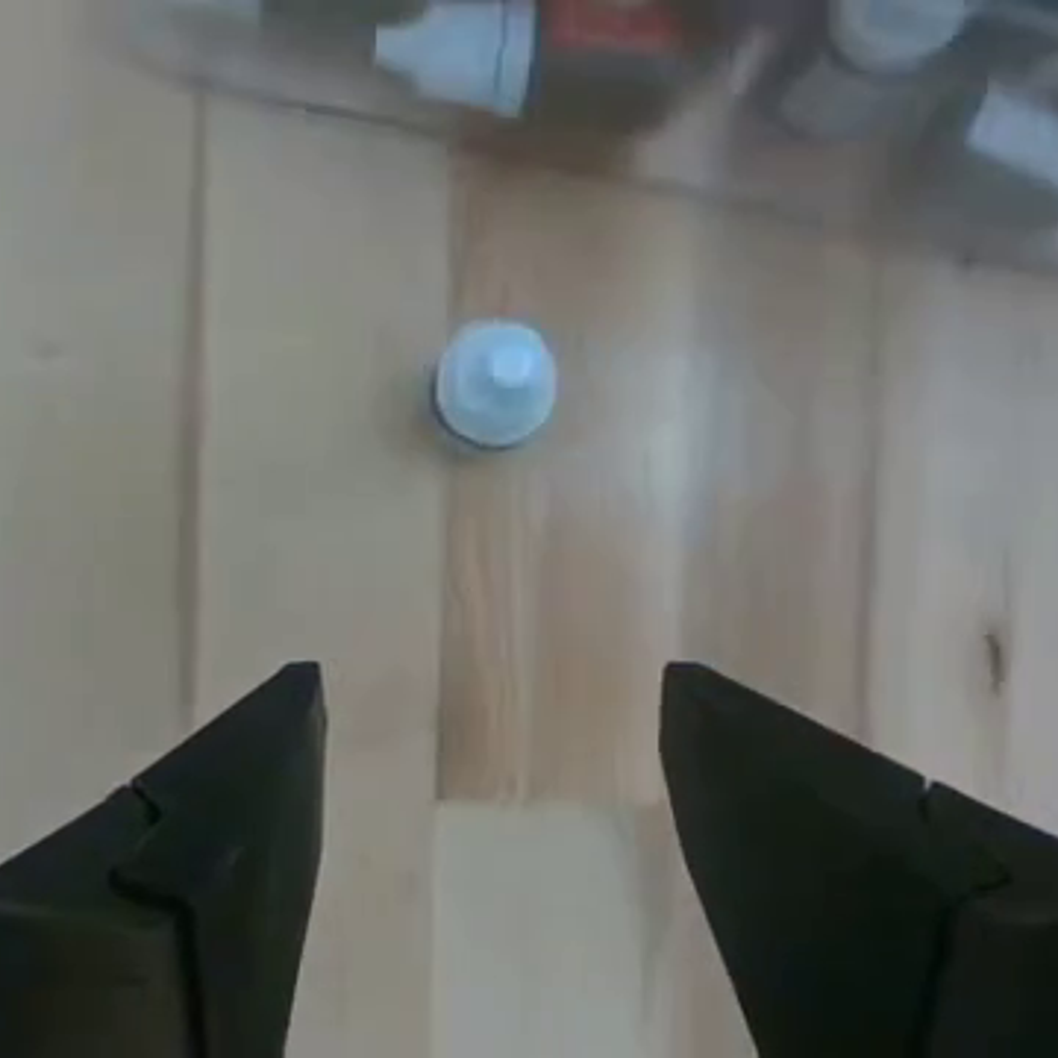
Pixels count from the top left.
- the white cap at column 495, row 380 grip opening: 1.8 cm.
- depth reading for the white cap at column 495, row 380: 12.7 cm.
